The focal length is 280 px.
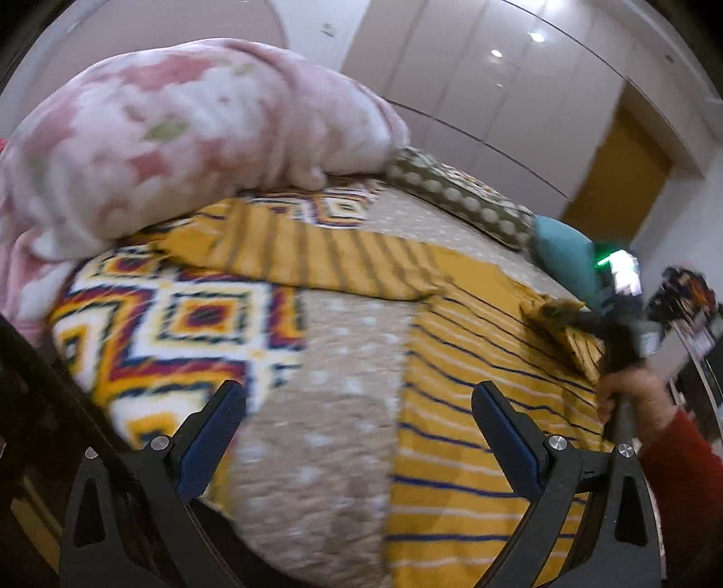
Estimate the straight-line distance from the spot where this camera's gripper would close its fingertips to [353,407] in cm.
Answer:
9.1

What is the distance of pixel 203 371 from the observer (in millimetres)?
188

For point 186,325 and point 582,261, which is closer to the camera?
point 186,325

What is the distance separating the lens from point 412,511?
15.2cm

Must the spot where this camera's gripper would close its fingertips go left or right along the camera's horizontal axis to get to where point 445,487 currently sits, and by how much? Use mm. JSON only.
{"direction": "right", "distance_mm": 65}

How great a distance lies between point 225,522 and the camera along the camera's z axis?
115mm

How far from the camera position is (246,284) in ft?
0.919

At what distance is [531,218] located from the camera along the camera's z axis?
58.1cm

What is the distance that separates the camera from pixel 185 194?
282 millimetres

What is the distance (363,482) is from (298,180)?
0.461 meters

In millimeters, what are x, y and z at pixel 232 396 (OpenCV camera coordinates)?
(-49, 35, 95)

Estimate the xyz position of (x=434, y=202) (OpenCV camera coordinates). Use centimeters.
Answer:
(18.8, -25.7, 66.0)

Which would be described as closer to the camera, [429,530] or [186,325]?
[429,530]

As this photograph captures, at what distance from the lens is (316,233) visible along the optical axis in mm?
372

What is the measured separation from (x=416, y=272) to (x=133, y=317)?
33.8 cm

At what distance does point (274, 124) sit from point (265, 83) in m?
0.069

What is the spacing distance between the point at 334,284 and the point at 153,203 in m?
0.243

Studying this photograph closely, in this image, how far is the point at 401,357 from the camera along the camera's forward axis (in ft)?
0.906

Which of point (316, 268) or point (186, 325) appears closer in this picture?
point (186, 325)

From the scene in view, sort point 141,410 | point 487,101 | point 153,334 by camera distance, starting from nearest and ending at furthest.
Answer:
point 141,410, point 153,334, point 487,101

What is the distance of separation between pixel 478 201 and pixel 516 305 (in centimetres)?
32.0

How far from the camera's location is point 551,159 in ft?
5.149

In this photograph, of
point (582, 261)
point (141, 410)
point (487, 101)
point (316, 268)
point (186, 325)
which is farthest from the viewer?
point (487, 101)

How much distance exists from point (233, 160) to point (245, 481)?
1.197ft

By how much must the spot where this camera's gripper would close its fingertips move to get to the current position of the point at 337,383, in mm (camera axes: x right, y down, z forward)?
(-18, 30, 91)

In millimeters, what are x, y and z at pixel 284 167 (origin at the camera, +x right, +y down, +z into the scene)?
(-127, -228, 413)

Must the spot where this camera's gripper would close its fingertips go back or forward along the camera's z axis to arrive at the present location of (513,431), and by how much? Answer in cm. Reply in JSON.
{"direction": "back", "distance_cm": 5.7}
